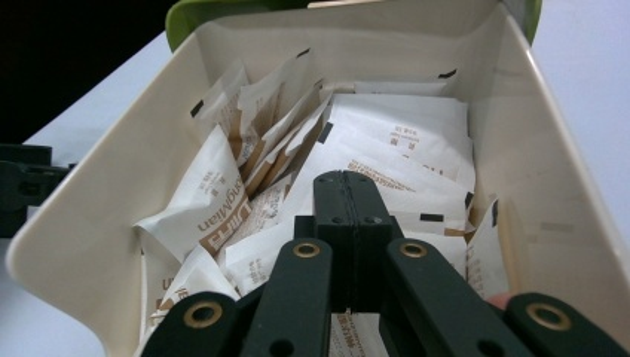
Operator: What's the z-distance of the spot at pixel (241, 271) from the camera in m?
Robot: About 0.104 m
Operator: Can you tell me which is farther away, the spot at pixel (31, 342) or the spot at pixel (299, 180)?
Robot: The spot at pixel (31, 342)
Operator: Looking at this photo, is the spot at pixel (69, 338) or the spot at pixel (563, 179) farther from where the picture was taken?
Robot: The spot at pixel (69, 338)
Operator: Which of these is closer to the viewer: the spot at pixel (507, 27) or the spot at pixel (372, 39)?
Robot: The spot at pixel (507, 27)
